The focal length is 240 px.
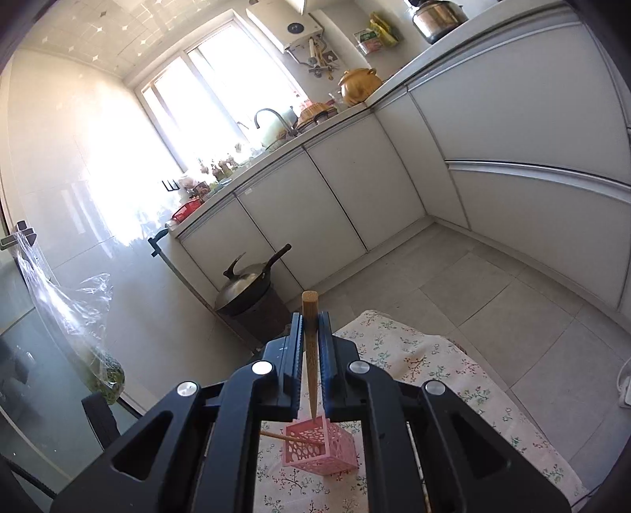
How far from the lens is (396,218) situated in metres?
1.245

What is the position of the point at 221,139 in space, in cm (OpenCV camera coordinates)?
(-67.7, -92.0, 158.2)

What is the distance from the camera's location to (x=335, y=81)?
1.404 metres

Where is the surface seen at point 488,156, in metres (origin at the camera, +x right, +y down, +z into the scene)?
(0.522, -0.309, 0.524)

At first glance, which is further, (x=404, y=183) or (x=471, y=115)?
(x=404, y=183)

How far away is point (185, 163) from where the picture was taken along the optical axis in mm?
1632

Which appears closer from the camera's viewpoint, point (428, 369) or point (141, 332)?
point (428, 369)

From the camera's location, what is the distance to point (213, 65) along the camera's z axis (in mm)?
1357

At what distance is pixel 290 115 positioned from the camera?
4.720 ft

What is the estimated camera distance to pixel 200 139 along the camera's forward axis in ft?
5.176

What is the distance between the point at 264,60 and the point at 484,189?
174.7 cm

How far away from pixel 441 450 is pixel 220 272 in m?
1.320

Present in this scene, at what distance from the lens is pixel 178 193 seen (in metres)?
1.449

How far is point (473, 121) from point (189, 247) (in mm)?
1357

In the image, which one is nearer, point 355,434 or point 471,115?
point 355,434

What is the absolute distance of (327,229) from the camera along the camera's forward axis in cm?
123.1

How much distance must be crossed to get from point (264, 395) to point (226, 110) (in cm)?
197.0

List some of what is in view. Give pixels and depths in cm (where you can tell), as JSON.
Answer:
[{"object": "chopstick", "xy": [290, 438], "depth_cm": 29.7}, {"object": "power strip", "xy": [625, 384]}]
